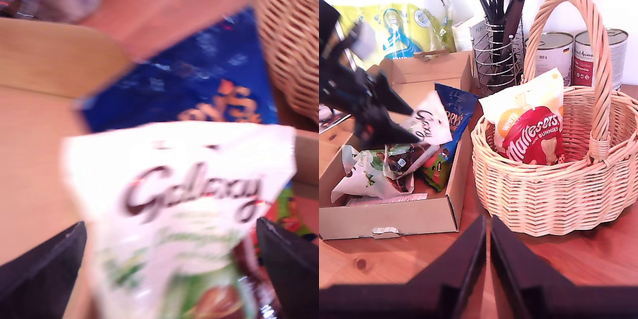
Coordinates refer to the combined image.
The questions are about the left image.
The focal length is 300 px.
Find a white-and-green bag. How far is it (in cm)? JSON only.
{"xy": [175, 218], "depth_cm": 13.4}
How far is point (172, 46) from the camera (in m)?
0.144
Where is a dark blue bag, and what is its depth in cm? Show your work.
Pixel: (209, 92)
Opposite edges: (82, 108), (265, 65)
Size in the image = sqrt((265 - 82)^2 + (108 - 65)^2) = 188 px
Real size: about 9.3 cm
Depth = focal length * real size / size in the image = 300 * 9.3 / 188 = 14.8 cm
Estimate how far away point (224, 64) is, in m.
0.147
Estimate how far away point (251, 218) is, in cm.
14.0
